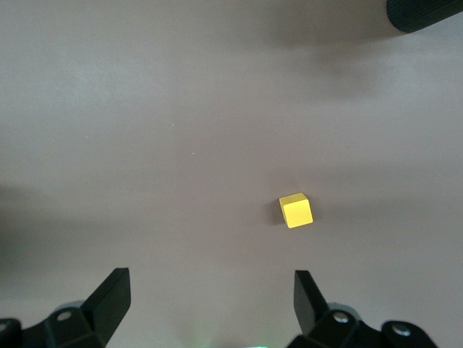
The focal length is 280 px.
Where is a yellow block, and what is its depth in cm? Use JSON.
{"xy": [294, 206], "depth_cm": 52.4}
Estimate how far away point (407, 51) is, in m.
0.51
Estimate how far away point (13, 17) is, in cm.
50.1
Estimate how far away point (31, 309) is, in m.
0.63
